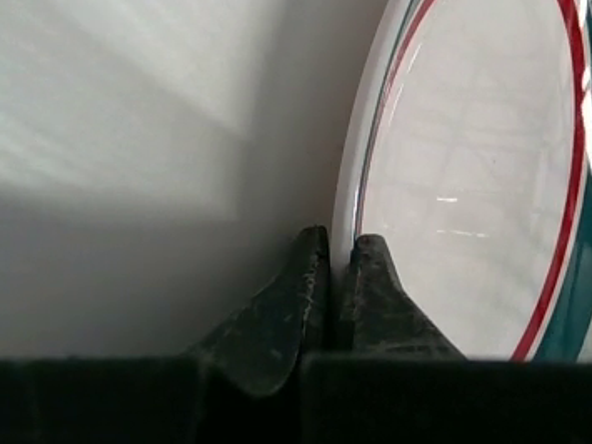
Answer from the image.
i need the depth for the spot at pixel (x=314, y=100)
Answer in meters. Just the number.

0.142

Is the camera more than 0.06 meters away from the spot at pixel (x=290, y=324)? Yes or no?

yes

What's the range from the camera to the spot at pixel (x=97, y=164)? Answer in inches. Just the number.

4.1

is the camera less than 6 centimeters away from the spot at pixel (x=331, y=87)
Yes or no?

no

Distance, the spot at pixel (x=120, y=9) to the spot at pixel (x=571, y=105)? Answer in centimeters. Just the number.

19.4

